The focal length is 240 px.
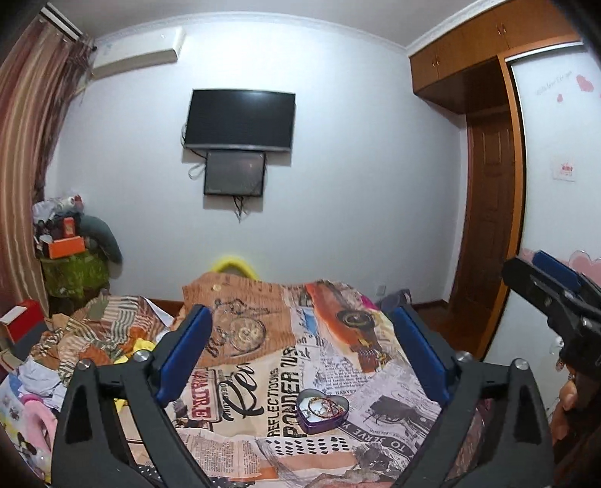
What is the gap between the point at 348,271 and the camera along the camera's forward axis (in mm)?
1809

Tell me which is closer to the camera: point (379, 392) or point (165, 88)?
point (379, 392)

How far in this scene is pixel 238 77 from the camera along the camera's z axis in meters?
1.34

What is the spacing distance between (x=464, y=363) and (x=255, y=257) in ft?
5.30

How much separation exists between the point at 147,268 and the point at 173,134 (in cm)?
98.1

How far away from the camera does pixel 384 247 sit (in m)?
1.83

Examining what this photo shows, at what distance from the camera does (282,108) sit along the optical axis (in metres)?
1.39

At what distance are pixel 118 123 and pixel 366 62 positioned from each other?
204.8 cm

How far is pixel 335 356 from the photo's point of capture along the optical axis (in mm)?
553

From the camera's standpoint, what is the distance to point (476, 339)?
1.45 meters

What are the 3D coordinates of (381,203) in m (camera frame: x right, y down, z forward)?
(0.635, -0.319, 1.750)

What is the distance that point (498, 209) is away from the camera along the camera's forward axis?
1.45 metres

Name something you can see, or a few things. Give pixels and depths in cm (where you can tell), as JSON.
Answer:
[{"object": "cluttered stand", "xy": [70, 260]}, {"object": "purple heart-shaped tin", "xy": [321, 410], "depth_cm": 35.1}, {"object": "wooden door", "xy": [489, 225], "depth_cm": 155.8}, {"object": "printed bedspread", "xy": [264, 378], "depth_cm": 47.8}, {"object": "television", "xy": [239, 121], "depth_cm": 135.3}]

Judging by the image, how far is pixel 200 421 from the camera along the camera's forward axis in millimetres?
306

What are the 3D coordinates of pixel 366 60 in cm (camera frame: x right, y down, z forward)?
(55.7, -155.1, 147.6)

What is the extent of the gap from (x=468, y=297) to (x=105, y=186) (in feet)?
10.57

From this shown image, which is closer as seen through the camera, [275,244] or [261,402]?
[261,402]

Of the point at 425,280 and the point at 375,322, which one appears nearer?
the point at 375,322
